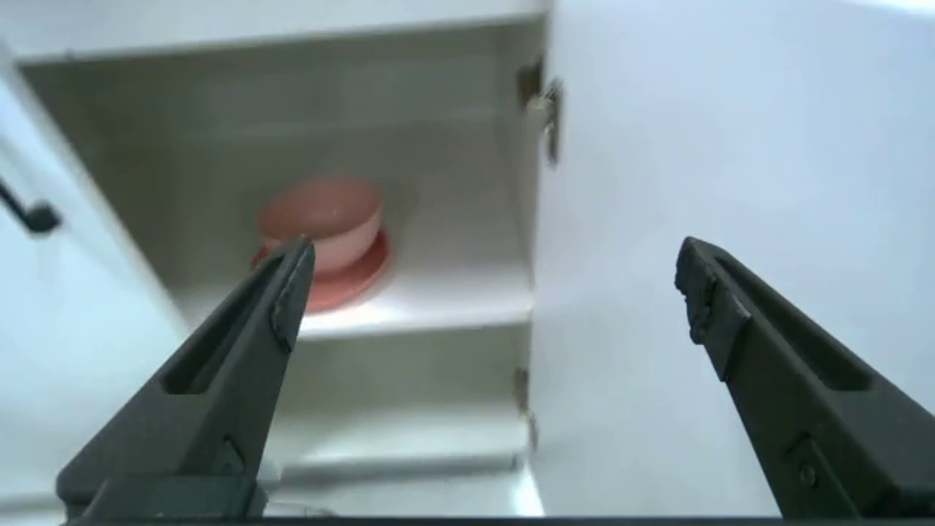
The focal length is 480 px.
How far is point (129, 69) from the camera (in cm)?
72.5
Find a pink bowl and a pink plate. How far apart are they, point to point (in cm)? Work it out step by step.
Pink bowl: pixel (329, 209), depth ≈ 58.8 cm
Pink plate: pixel (339, 285), depth ≈ 52.0 cm
Gap across the image ≈ 9.6 cm
Depth gap = 58.8 - 52.0 = 6.8 cm
Total distance = √(gap across the image² + depth gap²) = √(9.6² + 6.8²) = 11.8 cm
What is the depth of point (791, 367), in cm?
8.1
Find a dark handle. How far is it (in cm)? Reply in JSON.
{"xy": [40, 219], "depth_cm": 36.8}
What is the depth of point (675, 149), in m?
0.20
